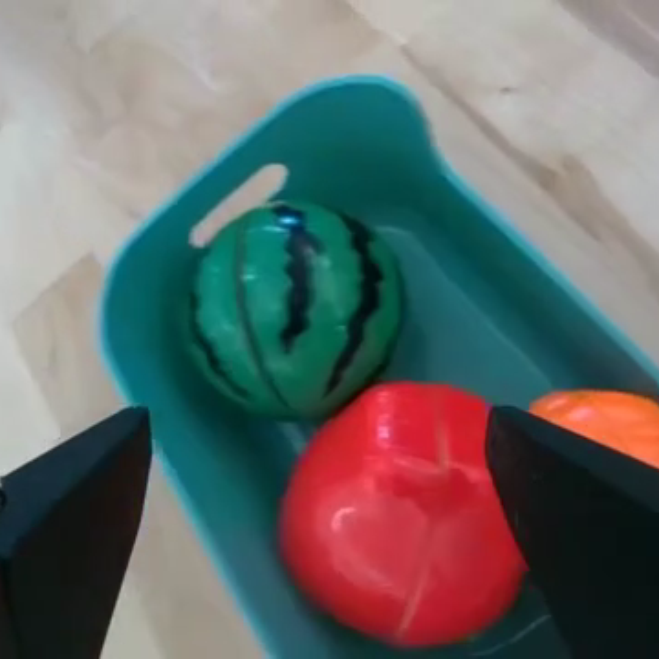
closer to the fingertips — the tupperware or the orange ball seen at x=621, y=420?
orange ball
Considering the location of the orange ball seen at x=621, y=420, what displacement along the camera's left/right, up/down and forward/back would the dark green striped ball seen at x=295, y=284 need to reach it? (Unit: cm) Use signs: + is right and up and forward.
[6.7, -2.9, -1.5]
